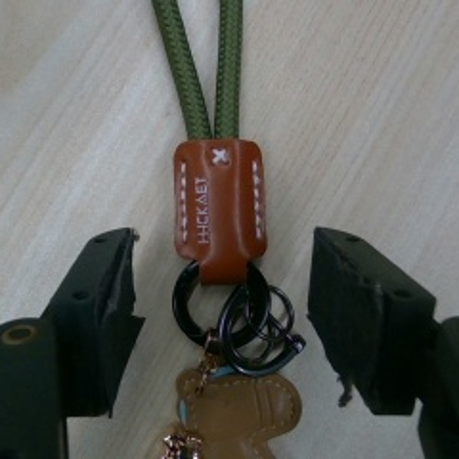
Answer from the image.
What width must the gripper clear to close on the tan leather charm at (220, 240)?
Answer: 2.4 cm.
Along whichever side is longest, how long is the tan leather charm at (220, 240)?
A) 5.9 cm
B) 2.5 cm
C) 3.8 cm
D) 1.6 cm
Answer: C
